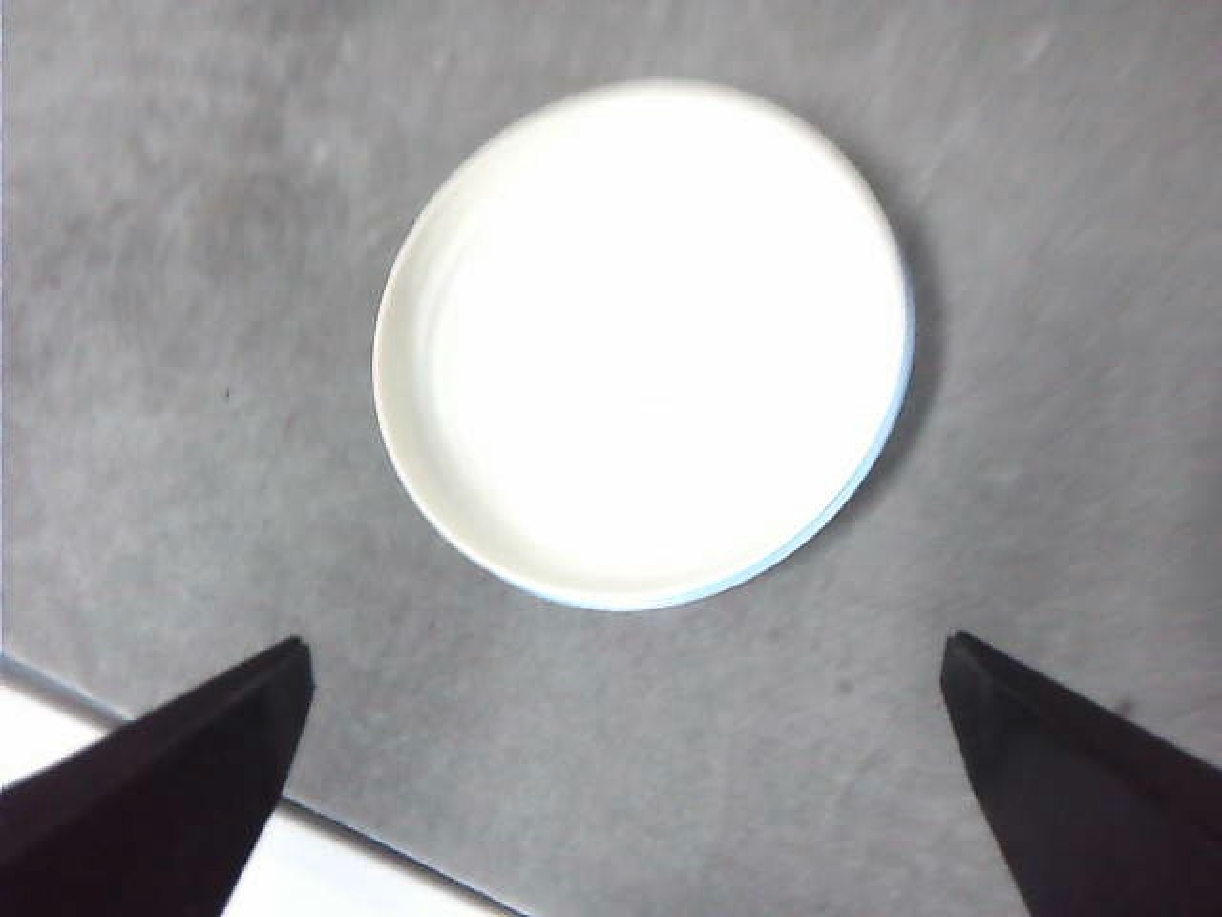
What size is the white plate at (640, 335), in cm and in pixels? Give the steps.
Real size ≈ 20.5 cm
Opposite edges: (437, 528), (848, 163)
Size in the image = sqrt((848 - 437)^2 + (528 - 163)^2) = 550 px
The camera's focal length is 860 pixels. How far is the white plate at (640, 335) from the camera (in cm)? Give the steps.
Depth = focal length * real size / size in the image = 860 * 20.5 / 550 = 32.1 cm
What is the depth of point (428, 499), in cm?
33.6
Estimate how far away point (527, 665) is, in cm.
32.6
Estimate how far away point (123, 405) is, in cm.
43.5
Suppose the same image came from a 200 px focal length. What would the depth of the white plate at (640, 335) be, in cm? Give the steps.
Depth = focal length * real size / size in the image = 200 * 20.5 / 550 = 7.5 cm
